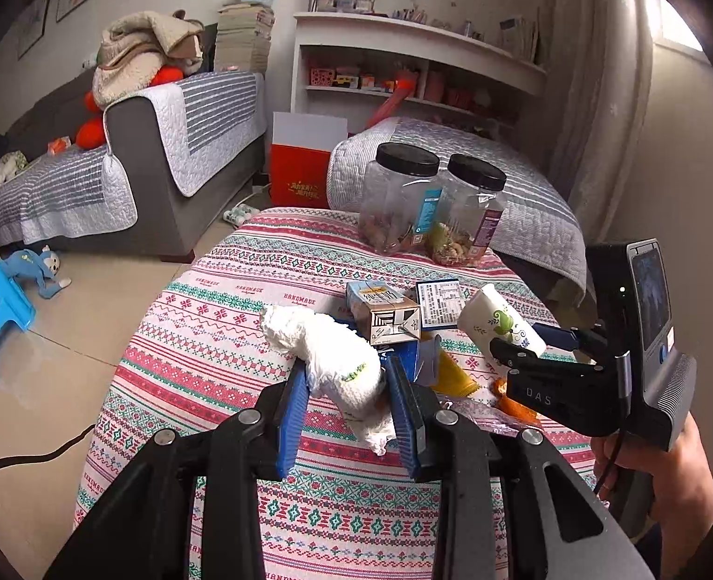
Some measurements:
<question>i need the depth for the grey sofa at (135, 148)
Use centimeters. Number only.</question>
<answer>47.7</answer>
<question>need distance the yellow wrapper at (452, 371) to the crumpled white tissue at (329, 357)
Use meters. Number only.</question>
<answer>0.200</answer>
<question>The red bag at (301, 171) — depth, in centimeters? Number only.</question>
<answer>81.8</answer>
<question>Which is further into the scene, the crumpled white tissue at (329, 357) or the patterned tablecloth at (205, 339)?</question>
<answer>patterned tablecloth</answer>
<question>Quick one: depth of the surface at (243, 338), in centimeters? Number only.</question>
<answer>30.5</answer>
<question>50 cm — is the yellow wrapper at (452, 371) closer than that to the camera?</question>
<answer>yes</answer>
